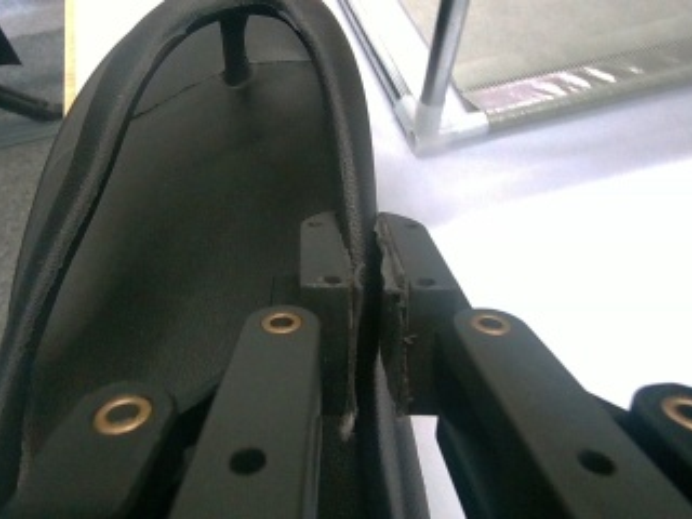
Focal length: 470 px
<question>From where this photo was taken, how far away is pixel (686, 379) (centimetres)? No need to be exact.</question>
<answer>17</answer>
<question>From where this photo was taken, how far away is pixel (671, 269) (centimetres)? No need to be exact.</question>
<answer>19</answer>
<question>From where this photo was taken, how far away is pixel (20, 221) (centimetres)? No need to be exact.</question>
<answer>97</answer>
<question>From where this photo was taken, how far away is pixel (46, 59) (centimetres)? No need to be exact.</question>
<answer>118</answer>
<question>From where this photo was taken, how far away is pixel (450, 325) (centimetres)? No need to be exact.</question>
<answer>8</answer>
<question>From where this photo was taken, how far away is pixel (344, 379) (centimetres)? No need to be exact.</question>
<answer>8</answer>
